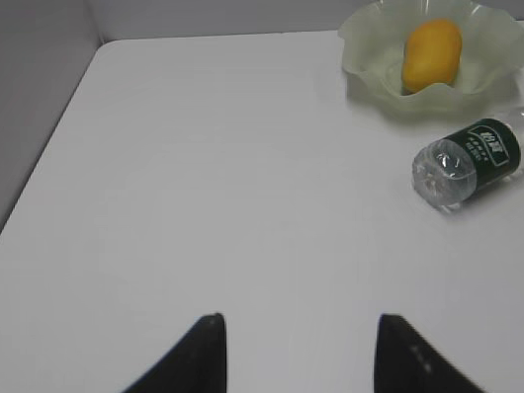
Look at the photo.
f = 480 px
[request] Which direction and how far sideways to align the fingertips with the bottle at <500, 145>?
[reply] For the bottle at <500, 145>: 178 millimeters right.
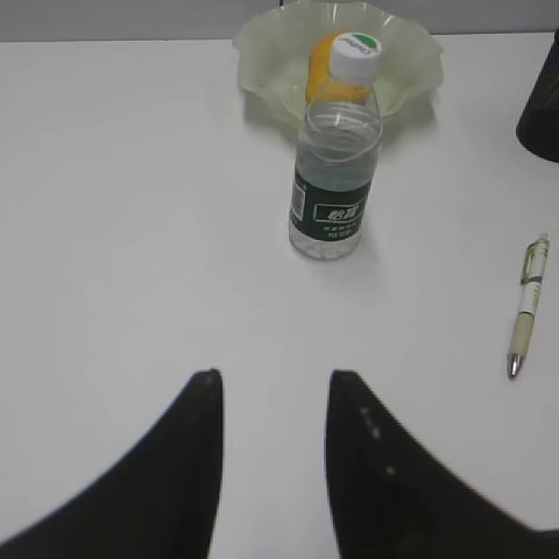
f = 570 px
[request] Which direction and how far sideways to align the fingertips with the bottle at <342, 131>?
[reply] For the bottle at <342, 131>: 48 millimeters right.
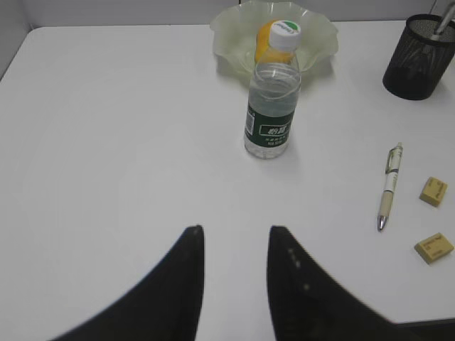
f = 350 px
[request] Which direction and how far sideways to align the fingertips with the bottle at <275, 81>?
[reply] For the bottle at <275, 81>: 46 millimeters right.
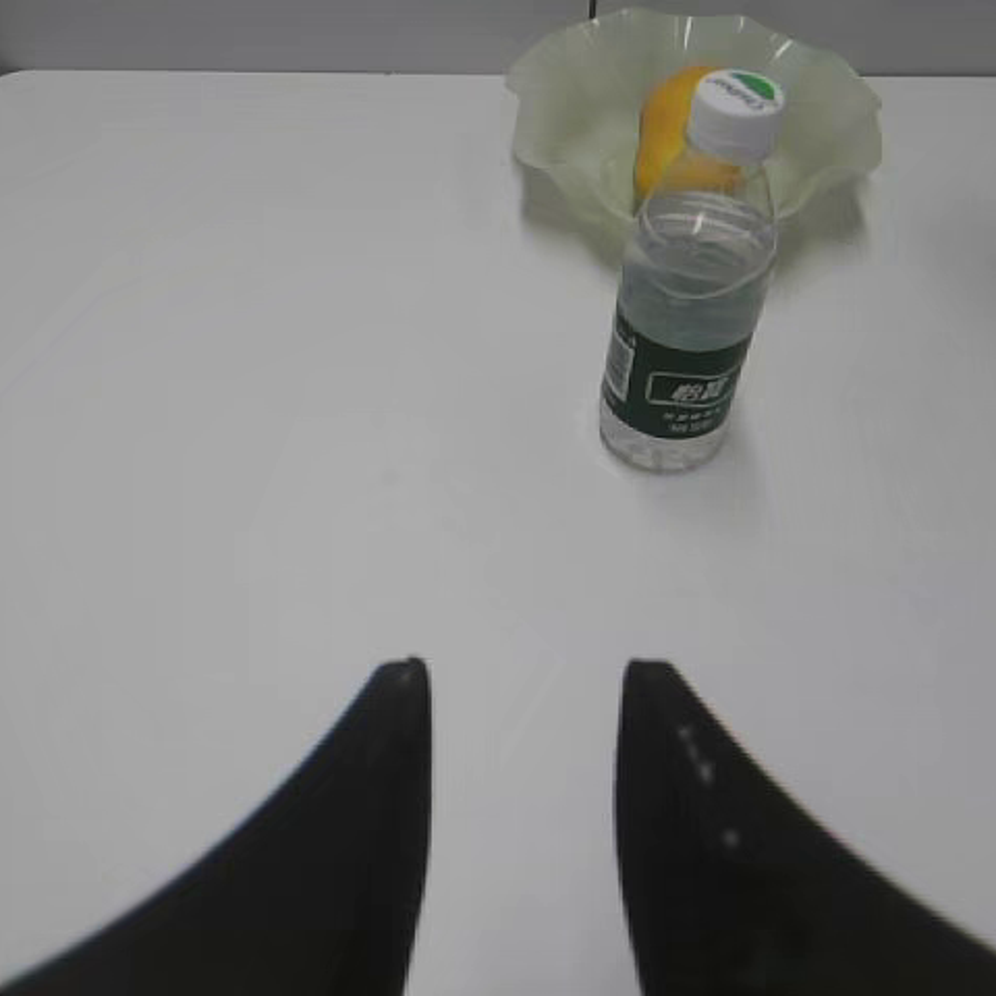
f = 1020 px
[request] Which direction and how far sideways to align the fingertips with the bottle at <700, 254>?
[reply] For the bottle at <700, 254>: 68 millimeters right.
